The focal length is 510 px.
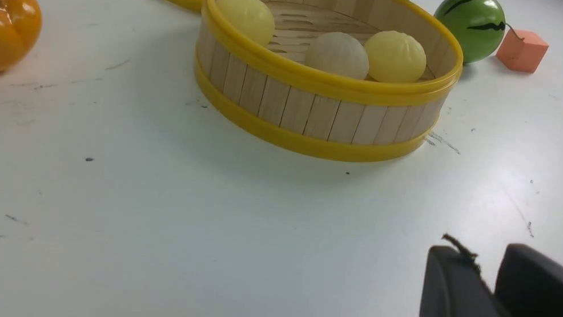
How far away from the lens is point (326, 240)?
1.063ft

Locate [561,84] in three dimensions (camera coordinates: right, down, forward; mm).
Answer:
(327, -86, 604)

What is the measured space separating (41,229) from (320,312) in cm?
15.8

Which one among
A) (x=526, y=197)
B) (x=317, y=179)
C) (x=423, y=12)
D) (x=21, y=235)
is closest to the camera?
(x=21, y=235)

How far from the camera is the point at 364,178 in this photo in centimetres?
38.2

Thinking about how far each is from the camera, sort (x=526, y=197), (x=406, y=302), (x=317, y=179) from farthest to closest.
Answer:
(x=526, y=197), (x=317, y=179), (x=406, y=302)

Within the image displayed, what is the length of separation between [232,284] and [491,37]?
404mm

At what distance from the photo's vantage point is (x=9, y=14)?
0.343m

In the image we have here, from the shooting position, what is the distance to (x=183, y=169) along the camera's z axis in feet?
1.127

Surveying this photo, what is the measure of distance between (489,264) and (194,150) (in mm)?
212

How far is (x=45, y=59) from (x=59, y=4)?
95mm

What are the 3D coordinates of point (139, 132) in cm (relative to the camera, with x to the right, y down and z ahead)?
(-10.0, -1.8, 36.1)

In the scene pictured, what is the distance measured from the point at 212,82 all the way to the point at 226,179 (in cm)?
9.5

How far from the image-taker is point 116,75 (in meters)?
0.408

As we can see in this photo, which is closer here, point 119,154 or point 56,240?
point 56,240

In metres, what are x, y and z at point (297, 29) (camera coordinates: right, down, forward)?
(0.015, -0.121, 0.484)

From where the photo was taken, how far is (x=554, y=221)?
0.398m

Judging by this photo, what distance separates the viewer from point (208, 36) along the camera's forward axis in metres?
0.394

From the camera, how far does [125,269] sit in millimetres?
274

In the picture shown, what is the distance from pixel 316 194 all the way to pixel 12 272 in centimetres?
18.9

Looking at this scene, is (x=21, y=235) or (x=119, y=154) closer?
(x=21, y=235)

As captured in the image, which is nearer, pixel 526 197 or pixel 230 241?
pixel 230 241

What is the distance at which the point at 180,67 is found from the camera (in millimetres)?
439
